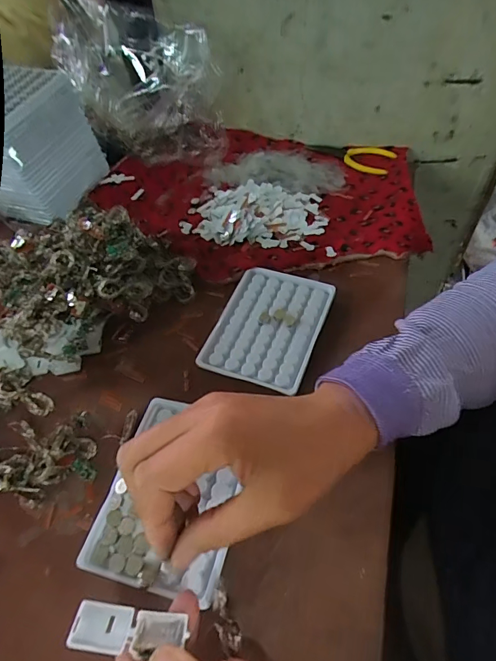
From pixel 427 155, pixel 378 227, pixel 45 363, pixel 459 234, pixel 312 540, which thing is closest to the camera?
pixel 312 540

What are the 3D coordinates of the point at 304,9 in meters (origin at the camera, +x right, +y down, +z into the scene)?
(0.065, -0.367, 0.482)

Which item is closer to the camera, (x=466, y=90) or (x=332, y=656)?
(x=332, y=656)

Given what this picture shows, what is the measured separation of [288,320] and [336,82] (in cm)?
34.7

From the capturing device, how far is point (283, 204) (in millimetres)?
507

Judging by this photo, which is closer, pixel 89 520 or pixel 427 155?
pixel 89 520

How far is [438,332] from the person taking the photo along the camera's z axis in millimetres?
286

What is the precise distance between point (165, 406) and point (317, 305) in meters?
0.175

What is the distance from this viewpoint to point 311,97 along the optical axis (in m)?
0.557

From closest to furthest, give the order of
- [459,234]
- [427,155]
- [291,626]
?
[291,626], [427,155], [459,234]

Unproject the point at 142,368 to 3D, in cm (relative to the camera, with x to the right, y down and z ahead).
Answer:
(-9.8, 3.5, 39.6)

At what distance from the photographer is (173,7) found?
0.517 metres

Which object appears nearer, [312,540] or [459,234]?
[312,540]

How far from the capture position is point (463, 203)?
62.1 cm

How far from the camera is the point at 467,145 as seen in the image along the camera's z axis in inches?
22.14

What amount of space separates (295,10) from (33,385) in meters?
0.505

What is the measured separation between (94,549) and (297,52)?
56.7 cm

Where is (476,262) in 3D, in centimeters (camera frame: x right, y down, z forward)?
(75.0, -22.2, 138.1)

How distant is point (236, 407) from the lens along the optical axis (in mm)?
217

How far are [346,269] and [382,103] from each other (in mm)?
258

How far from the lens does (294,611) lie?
0.870 feet

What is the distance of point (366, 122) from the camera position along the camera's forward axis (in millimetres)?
565

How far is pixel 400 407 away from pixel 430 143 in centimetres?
45.9
